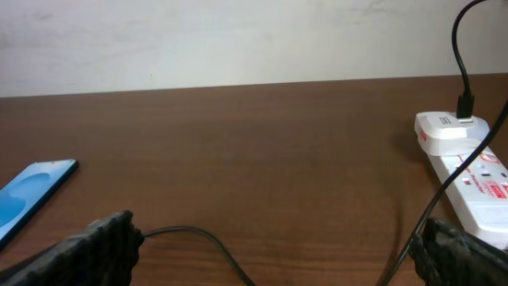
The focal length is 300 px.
**What's the horizontal offset of the phone from the tool tip in this view?
A. right 32.3 cm
B. left 32.3 cm**
B

**Report the distance the phone lies ahead of the fingertips along the gripper's heading.
A. 14.1 cm
B. 9.4 cm
C. 21.1 cm**
C

